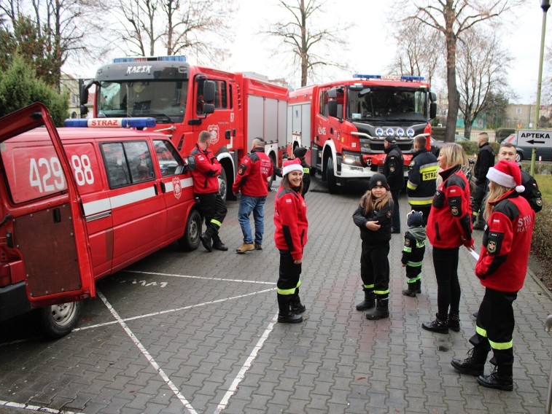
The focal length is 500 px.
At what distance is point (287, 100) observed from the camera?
17138mm

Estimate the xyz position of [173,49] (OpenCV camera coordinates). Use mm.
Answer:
(-5688, -8737, 27712)

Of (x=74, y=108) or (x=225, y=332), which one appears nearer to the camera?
(x=225, y=332)

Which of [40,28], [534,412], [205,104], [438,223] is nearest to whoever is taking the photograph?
[534,412]

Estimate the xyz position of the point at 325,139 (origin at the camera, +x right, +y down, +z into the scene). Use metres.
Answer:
(1.48, -2.02, 14.92)

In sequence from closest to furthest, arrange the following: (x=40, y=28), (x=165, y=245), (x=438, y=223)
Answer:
(x=438, y=223) < (x=165, y=245) < (x=40, y=28)

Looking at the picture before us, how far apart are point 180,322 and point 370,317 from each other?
2.06 meters

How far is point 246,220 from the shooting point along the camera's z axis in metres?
8.17

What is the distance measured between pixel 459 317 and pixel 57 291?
3955 millimetres

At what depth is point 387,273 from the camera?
212 inches

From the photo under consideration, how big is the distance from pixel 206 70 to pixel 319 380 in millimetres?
8290

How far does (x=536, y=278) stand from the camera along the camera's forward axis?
7.02 metres

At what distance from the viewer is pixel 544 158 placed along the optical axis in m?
28.8

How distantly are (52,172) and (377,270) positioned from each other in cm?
334

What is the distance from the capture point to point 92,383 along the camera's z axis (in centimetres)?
411

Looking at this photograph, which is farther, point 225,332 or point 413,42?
point 413,42

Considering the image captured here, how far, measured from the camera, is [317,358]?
4.57 m

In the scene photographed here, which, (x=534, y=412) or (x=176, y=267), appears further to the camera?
(x=176, y=267)

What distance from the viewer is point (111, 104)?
10416 millimetres

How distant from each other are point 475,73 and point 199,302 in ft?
174

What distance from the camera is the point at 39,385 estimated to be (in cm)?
406

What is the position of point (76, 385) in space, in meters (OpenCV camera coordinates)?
(-1.62, 1.45, 4.07)

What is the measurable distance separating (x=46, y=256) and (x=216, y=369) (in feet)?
5.66
